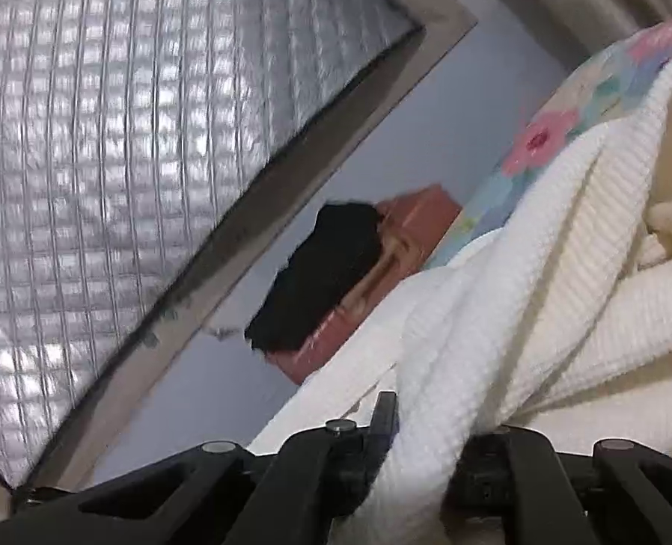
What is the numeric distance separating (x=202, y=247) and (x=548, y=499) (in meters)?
1.087

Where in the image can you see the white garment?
(642, 272)

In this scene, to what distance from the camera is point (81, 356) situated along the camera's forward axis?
1.076m

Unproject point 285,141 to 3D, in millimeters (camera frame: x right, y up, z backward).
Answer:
(-105, 263, -1106)

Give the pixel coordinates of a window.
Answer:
[43, 122]

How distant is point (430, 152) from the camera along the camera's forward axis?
132.7 centimetres

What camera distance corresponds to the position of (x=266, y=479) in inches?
3.21

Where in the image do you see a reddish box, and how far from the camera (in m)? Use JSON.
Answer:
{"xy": [409, 227], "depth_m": 0.982}

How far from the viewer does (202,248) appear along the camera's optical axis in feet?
3.663

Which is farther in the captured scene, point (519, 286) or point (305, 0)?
point (305, 0)

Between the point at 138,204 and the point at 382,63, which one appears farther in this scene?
the point at 382,63

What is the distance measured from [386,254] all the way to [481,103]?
639 millimetres

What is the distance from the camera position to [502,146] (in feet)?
4.559

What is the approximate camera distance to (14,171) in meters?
1.034

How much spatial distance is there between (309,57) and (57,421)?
937mm

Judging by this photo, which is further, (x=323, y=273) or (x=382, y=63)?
(x=382, y=63)

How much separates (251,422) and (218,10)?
2.959 ft

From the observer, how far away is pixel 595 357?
11.6 cm

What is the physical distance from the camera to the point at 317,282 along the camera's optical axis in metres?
1.018

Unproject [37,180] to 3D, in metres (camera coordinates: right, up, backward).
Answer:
(-0.634, 0.192, -1.047)
